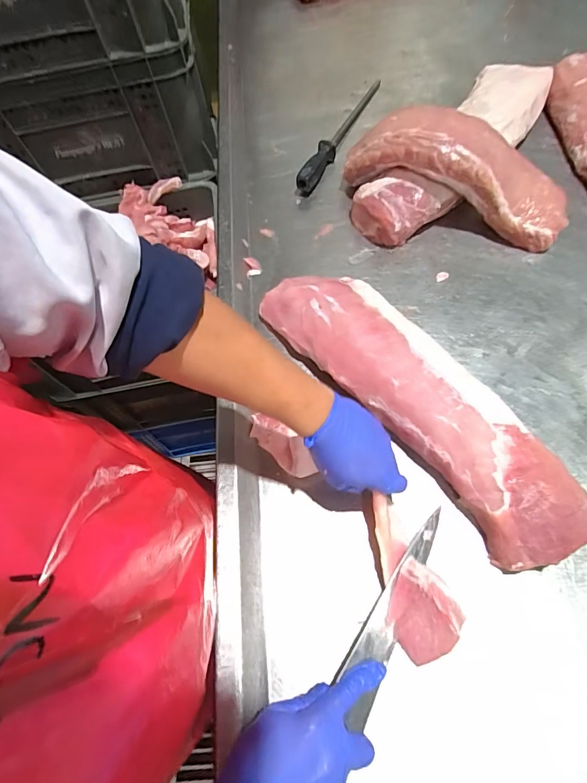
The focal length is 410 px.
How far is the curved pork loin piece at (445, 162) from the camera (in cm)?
68.6
